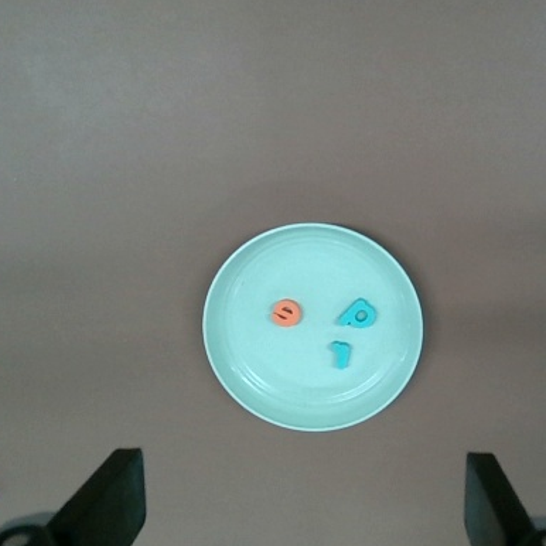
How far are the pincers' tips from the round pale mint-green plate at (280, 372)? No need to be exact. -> I'd put it at 0.37 meters.
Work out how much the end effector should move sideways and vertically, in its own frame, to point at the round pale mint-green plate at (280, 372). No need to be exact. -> It's 0.05 meters to the left and 0.08 meters down in the gripper's frame.
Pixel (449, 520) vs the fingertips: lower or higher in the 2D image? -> In the 2D image, pixel (449, 520) appears lower than the fingertips.
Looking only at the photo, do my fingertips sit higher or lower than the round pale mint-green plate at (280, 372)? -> The fingertips are lower in the photo.
